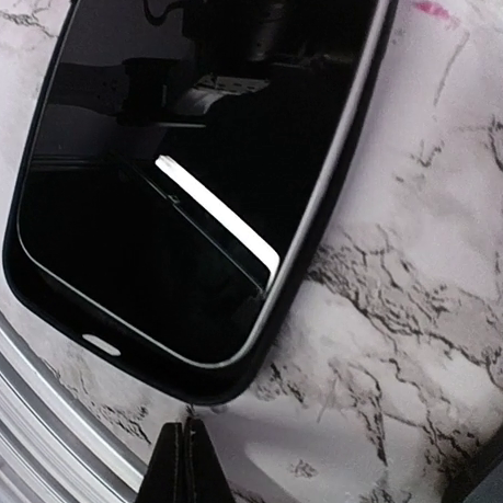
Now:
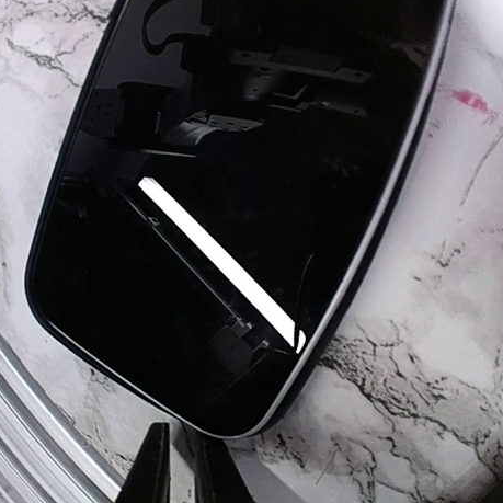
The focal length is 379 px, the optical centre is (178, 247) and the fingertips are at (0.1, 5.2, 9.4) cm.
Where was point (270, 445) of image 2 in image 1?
[263, 378]
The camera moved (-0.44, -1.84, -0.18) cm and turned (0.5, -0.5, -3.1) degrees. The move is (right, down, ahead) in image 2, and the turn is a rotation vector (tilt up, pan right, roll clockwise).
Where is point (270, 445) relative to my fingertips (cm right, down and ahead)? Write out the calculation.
In image 1: (263, 378)
Lens distortion: too large to triangulate
Estimated depth ≈ 8.8 cm
Right of the camera ≈ 2.4 cm
Down from the camera ≈ 5.2 cm
Offset = (right, down, depth) − fingertips = (2.4, 5.2, 8.8) − (0.1, 5.2, 9.4) = (2.3, 0.0, -0.6) cm
Between the fingers? maybe
